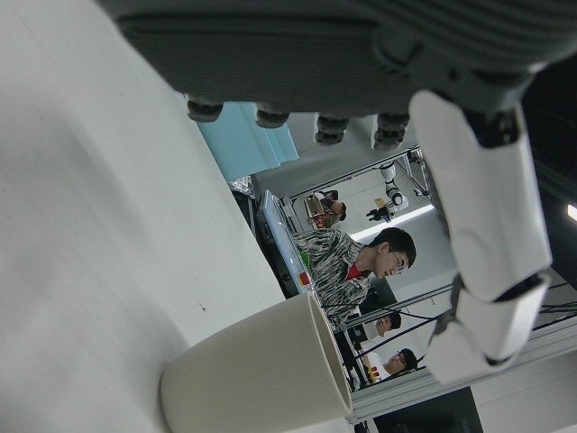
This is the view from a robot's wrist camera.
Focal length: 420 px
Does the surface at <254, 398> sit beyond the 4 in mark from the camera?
yes
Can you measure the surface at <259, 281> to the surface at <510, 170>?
roughly 21 in
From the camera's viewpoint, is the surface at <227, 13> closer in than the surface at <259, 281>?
yes
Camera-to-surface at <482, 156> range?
The camera is 3 in from the surface at <482, 156>.
